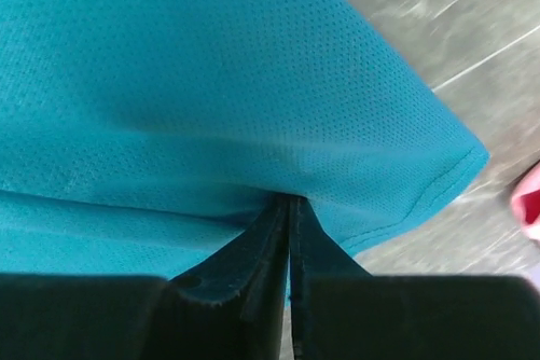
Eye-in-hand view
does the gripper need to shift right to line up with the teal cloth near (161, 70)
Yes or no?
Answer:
No.
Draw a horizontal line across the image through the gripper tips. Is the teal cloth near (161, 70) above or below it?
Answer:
Above.
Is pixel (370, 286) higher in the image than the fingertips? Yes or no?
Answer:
No.
